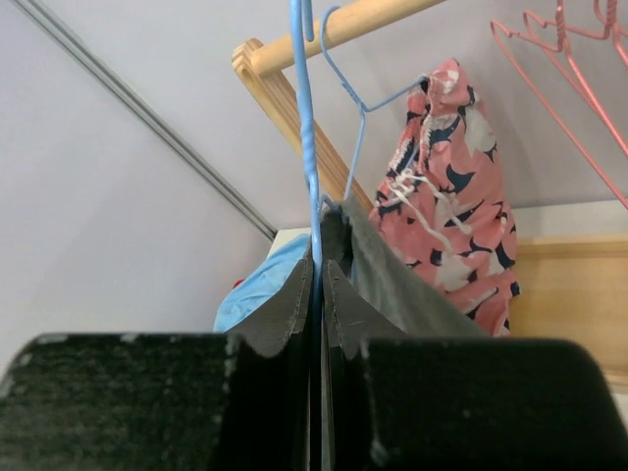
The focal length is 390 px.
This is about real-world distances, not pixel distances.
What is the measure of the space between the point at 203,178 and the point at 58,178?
348mm

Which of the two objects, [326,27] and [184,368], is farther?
[326,27]

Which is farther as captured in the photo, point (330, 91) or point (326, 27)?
point (330, 91)

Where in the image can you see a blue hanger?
(307, 147)

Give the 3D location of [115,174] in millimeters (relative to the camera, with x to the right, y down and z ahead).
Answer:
(-456, -156, 848)

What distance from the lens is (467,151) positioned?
481mm

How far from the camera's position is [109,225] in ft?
2.73

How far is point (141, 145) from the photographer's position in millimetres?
902

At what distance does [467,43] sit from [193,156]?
674 mm

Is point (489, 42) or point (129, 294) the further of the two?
point (129, 294)

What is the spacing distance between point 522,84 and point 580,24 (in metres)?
0.10

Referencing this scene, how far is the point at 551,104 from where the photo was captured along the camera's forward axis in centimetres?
55.6

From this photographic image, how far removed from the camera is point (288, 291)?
0.10 m

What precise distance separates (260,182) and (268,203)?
79mm

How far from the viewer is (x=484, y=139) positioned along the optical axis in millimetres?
491

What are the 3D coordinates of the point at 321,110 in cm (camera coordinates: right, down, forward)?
(0.9, -24.4, 69.5)

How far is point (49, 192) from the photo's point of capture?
0.74 metres

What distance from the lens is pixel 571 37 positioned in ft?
1.59
